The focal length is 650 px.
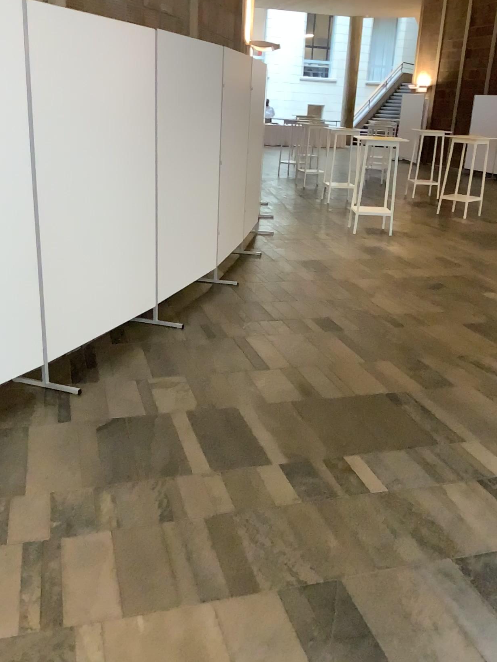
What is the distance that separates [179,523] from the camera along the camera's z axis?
2.50 m

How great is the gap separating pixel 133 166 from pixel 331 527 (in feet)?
8.47

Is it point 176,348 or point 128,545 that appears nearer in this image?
point 128,545

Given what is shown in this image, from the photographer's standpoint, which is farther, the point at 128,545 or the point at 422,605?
the point at 128,545

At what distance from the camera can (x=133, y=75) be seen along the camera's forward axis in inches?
153

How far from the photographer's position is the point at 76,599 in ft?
6.90

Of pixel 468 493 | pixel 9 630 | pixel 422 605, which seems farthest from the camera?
pixel 468 493

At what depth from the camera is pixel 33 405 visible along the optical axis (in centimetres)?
339

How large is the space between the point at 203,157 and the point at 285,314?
54.0 inches

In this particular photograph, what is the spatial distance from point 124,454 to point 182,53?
9.44 ft

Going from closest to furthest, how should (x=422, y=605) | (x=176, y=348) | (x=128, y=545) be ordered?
(x=422, y=605)
(x=128, y=545)
(x=176, y=348)

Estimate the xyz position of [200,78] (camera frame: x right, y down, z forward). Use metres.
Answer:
(-0.35, -1.85, 4.74)

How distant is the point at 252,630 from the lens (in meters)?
2.00

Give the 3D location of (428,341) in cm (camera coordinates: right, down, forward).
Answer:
(127, 8, 455)

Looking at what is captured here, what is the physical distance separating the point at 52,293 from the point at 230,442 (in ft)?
4.14

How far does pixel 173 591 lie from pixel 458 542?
109 cm

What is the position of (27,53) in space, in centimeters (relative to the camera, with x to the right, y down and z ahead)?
(-102, -129, 302)

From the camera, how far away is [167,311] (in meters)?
4.90

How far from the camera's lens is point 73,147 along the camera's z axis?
344cm

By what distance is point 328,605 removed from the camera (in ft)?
6.93

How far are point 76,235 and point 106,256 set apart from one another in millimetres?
377

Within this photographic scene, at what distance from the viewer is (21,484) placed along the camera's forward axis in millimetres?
2708

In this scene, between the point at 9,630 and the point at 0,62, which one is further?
the point at 0,62
